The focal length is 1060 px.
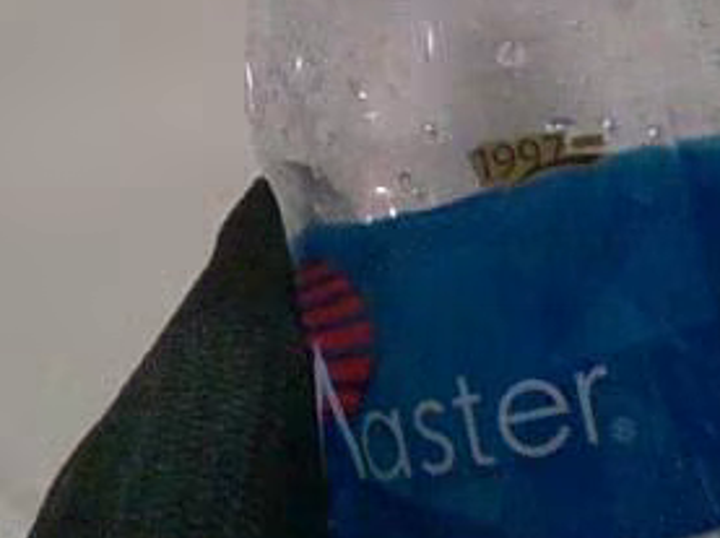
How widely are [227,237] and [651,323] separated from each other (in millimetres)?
36

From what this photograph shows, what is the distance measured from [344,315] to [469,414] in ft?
0.037

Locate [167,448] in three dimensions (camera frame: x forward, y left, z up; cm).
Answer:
(6.8, 1.2, -1.1)

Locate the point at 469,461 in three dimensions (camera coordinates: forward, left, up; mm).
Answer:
(70, -7, -12)

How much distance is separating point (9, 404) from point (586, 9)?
2.085 feet

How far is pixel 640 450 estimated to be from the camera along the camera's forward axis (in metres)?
0.069

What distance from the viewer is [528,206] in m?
0.071

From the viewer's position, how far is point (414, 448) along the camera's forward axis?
7.2 centimetres

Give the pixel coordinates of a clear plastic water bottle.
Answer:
[521,224]

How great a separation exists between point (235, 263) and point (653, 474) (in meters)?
0.035

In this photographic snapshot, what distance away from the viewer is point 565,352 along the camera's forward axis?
0.224ft

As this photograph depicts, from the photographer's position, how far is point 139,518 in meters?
0.064

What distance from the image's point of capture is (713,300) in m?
0.070

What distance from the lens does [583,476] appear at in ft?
0.226

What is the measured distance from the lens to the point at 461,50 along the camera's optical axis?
0.077 m
